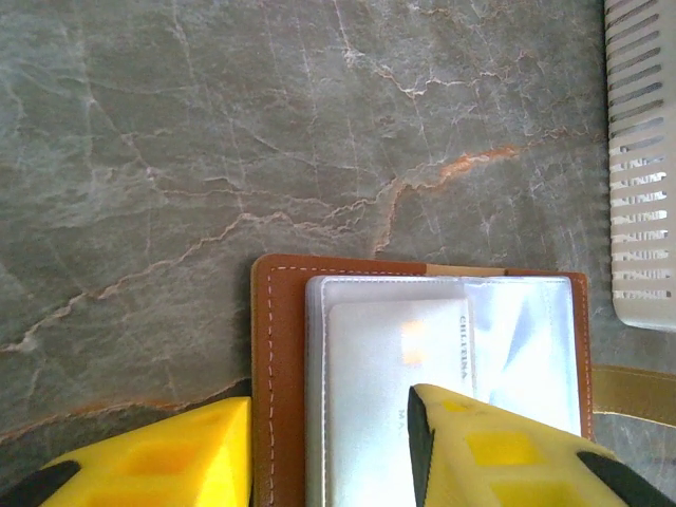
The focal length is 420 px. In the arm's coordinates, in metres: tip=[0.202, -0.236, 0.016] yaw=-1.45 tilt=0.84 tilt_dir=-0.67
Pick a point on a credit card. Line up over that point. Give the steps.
Credit card: pixel (391, 359)
Where the gripper would land: (335, 407)
Error right in the picture ≈ 0.017 m
Error up in the picture ≈ 0.009 m
Picture right, in the arm's axes = (cos(yaw), sin(yaw)) = (cos(-1.45), sin(-1.45)) = (0.121, -0.993)
Picture up, in the arm's axes = (-sin(yaw), cos(yaw)) = (0.993, 0.121)
Move = error right × picture right + error up × picture up = 0.017 × (0.121, -0.993) + 0.009 × (0.993, 0.121) = (0.011, -0.016) m
Goal = tip + move = (0.202, -0.236) + (0.011, -0.016) = (0.213, -0.252) m
Distance to move = √(0.011² + (-0.016)²) = 0.019 m
Lined up already (within 0.02 m)? 0.019 < 0.02, so yes
